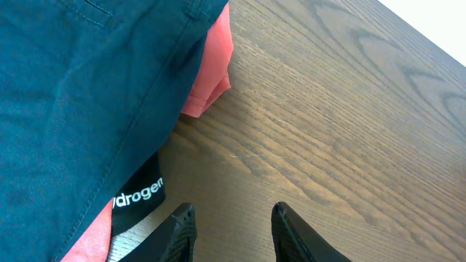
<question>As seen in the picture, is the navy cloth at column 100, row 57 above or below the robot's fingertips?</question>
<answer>The navy cloth at column 100, row 57 appears above the robot's fingertips in the picture.</answer>
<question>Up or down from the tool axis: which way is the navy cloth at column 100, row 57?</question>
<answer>Move the gripper up.</answer>
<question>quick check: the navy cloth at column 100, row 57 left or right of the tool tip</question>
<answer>My answer: left.</answer>
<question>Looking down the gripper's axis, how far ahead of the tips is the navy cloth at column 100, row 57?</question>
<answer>About 10.7 cm along the axis.</answer>
